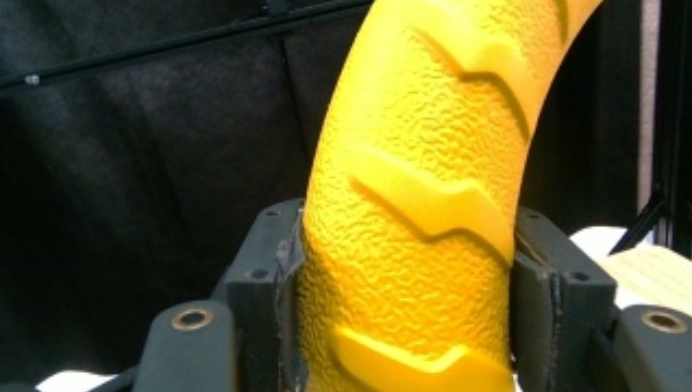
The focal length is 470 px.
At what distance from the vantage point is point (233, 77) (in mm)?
1216

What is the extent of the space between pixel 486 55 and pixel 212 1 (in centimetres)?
117.3

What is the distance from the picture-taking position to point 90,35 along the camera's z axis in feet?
3.615

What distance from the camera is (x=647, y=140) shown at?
1380 mm

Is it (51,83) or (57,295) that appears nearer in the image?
(51,83)

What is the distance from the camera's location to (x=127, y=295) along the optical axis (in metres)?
1.357

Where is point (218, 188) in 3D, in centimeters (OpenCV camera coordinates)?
(-34.2, -2.0, 128.6)

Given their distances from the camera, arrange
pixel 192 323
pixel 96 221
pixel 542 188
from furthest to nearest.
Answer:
pixel 542 188, pixel 96 221, pixel 192 323

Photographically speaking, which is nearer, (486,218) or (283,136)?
(486,218)

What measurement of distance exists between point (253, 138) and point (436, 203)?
123.9 cm

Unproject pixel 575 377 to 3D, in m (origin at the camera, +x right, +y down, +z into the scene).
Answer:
(0.037, 0.030, 0.075)

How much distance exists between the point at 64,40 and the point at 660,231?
1670mm

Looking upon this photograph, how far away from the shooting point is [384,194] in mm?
76

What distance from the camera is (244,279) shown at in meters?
0.074

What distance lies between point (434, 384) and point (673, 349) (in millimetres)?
34

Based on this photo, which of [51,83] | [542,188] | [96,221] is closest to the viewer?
[51,83]

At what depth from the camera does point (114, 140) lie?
119.1 centimetres

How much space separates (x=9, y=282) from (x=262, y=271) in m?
1.546

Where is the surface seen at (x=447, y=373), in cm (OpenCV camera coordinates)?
(1.6, 2.9, 7.5)

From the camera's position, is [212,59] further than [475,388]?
Yes

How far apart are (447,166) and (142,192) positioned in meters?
1.297

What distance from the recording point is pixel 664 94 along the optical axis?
4.148 ft

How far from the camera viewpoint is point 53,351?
1398 mm
